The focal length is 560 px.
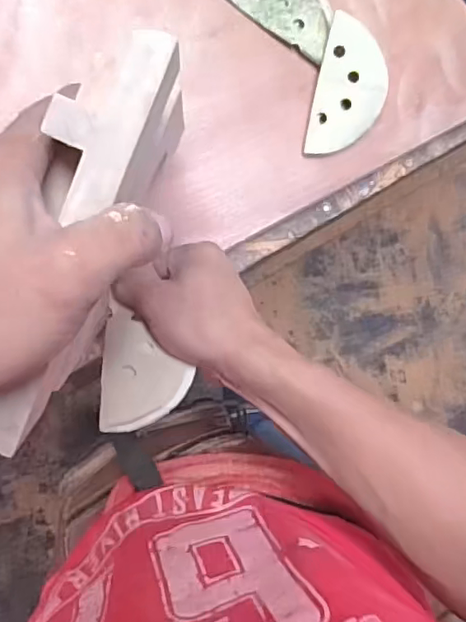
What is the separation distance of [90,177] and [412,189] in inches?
49.75

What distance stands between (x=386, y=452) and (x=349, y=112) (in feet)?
0.982

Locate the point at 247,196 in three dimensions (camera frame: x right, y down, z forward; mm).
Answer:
(13, -99, 480)

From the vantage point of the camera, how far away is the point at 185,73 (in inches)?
18.96

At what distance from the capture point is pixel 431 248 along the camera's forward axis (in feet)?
4.516

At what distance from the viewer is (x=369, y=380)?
1.350 meters

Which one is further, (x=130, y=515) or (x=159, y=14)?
(x=159, y=14)

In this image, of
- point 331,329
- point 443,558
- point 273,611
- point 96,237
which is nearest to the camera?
point 96,237

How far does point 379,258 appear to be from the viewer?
4.506 ft

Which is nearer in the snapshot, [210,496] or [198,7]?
[210,496]

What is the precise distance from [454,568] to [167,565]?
168 millimetres

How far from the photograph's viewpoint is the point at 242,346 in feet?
1.135

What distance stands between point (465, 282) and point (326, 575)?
1228 mm

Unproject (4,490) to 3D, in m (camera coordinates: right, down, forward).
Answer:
(-0.516, 0.405, 1.267)

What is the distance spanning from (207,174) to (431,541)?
32.6 cm

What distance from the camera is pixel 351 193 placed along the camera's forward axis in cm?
51.2

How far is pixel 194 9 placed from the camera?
1.606ft

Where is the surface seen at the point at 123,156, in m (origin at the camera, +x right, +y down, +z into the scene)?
(-0.040, -0.056, 0.203)

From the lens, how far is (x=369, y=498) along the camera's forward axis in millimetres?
334

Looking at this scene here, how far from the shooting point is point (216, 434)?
21.87 inches

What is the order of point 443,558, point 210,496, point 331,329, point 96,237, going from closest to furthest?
1. point 96,237
2. point 443,558
3. point 210,496
4. point 331,329

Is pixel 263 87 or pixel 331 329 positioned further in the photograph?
pixel 331 329

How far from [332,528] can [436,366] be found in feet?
3.595
